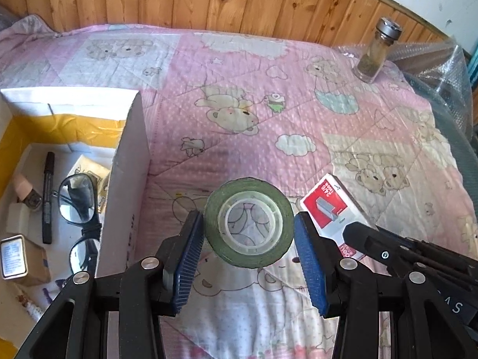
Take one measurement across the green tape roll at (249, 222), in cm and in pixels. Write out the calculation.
Actual size ~ 4.7 cm
Edge pixels: (248, 177), (248, 268)
Apparent size = 268 - 177 = 91 px
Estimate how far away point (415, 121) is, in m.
0.54
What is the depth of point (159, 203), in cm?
28.0
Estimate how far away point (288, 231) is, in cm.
11.9
